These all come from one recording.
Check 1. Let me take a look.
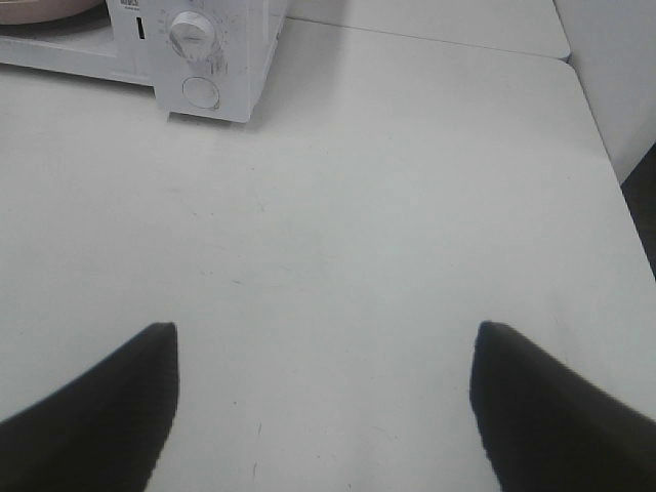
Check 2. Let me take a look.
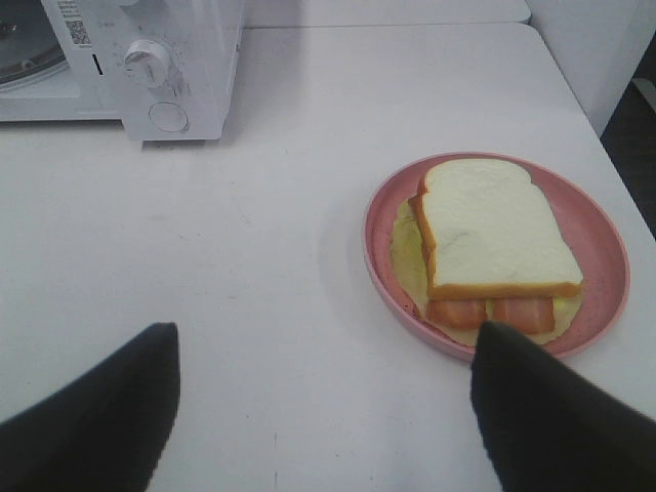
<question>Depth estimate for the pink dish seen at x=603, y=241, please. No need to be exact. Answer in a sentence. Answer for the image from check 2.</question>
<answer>Its depth is about 421 mm.</answer>
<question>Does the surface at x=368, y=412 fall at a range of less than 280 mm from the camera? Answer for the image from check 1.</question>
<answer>no</answer>
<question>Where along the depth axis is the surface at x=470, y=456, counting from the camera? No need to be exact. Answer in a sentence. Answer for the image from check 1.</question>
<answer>It's roughly 349 mm from the lens.</answer>
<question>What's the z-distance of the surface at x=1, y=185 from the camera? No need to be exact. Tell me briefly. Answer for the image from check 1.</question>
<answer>Roughly 455 mm.</answer>
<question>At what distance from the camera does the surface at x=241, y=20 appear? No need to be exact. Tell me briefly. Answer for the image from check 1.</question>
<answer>432 mm or so.</answer>
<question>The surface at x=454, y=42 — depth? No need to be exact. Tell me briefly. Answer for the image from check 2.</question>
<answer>Looks like 665 mm.</answer>
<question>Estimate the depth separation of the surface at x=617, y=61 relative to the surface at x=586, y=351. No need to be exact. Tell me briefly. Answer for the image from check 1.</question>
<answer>Roughly 172 mm.</answer>
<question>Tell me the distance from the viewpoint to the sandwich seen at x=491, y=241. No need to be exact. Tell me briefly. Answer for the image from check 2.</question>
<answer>Maybe 387 mm.</answer>
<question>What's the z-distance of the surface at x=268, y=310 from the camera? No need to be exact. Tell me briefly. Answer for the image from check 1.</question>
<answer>About 402 mm from the camera.</answer>
